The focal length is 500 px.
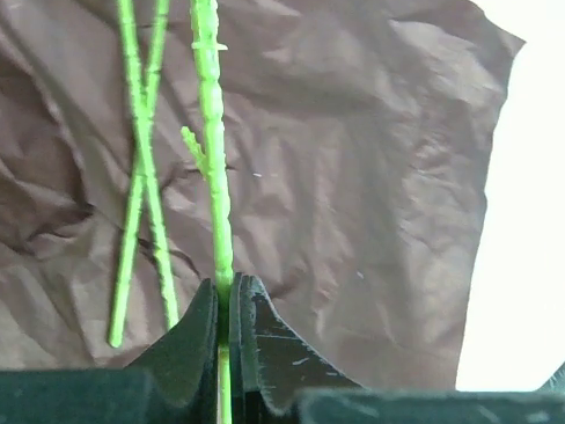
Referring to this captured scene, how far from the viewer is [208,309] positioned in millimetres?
113

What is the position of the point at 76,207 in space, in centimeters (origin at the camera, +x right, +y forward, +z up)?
(-8.8, 20.6, 0.2)

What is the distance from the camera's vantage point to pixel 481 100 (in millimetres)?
424

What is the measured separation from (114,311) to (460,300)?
281 millimetres

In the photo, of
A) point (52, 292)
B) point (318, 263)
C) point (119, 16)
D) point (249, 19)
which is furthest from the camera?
point (318, 263)

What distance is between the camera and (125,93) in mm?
221

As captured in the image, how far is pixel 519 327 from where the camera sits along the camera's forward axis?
1.739ft

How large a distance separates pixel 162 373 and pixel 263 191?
21.5 centimetres

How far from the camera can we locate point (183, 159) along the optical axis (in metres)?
0.251

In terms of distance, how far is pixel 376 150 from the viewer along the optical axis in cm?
36.0

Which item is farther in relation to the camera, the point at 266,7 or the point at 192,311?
the point at 266,7

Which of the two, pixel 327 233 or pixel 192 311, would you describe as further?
pixel 327 233

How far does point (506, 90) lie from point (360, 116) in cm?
16.7

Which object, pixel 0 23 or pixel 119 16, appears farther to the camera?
pixel 119 16

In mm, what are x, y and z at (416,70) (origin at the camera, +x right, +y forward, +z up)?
(99, 389, 106)

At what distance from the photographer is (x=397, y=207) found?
0.373 metres

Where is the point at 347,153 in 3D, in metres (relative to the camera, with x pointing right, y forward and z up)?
(0.042, 0.338, 0.038)

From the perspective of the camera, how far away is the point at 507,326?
510 millimetres

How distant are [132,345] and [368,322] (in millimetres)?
179

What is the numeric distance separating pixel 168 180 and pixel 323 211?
0.115 meters

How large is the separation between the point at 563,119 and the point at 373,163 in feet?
1.347

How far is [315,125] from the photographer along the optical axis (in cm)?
31.8

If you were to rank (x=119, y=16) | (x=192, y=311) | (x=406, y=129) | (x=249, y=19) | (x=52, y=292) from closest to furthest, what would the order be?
(x=192, y=311) < (x=52, y=292) < (x=119, y=16) < (x=249, y=19) < (x=406, y=129)
